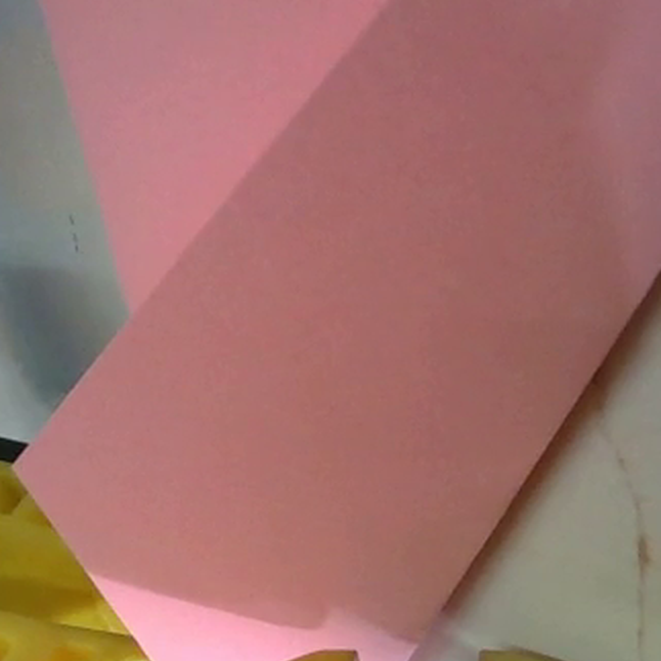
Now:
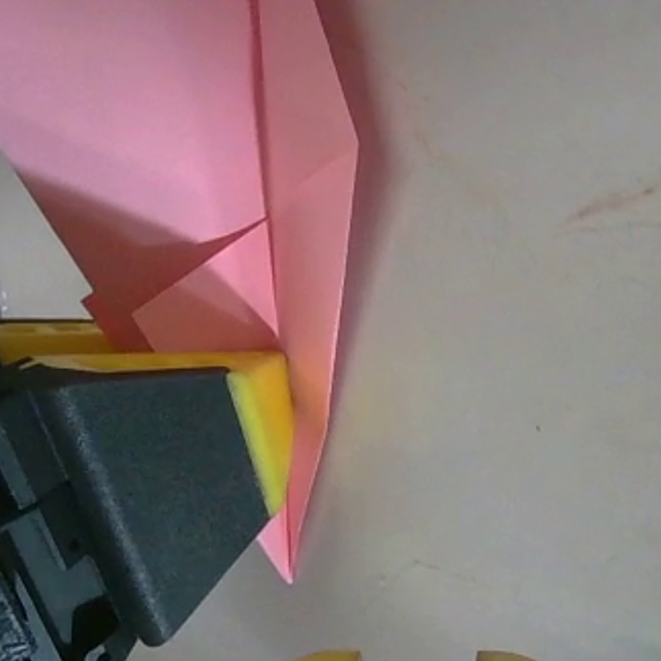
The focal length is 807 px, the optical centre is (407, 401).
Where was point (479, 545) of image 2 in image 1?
hidden
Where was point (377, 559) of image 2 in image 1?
hidden
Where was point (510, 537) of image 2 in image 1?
hidden
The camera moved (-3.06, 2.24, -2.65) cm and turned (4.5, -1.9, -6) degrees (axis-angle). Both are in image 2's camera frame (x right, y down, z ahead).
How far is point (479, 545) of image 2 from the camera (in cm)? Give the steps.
Same point in image 1: hidden, so can't triangulate
Depth by eye: about 15.9 cm
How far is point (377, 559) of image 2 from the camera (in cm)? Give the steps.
Same point in image 1: hidden, so can't triangulate
Depth by eye: about 19.1 cm
